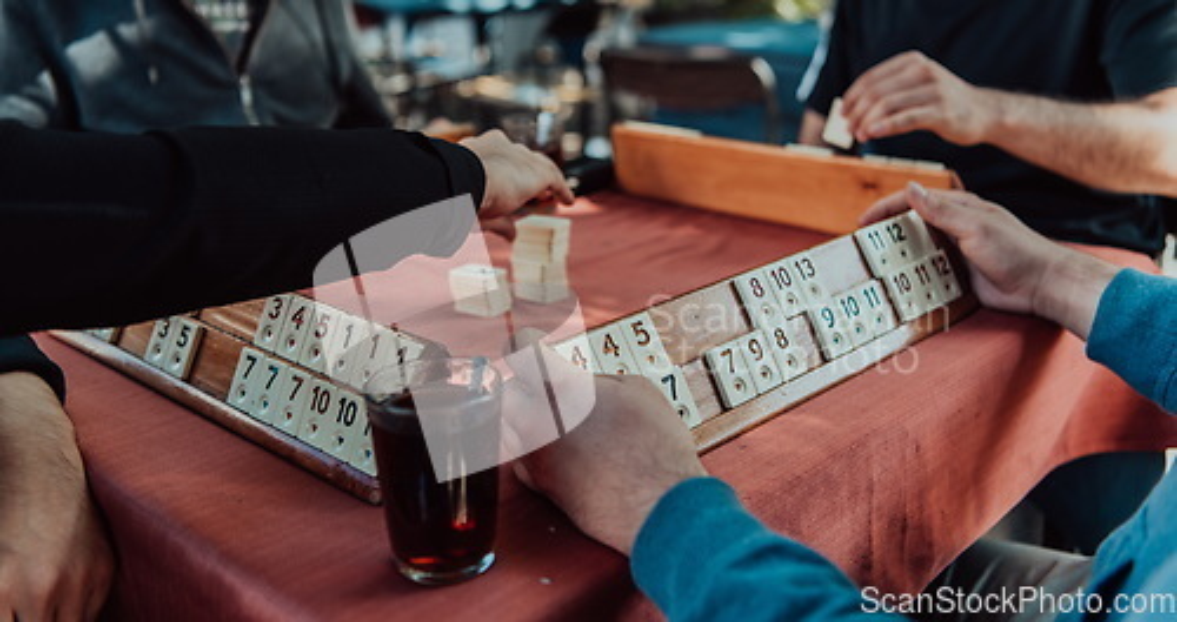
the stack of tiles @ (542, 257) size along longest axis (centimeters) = 6.1
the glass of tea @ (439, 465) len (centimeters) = 11.7
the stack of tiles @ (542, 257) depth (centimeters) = 105.5
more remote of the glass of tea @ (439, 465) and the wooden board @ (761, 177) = wooden board
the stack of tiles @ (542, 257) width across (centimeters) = 4.0
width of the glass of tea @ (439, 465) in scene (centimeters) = 6.1
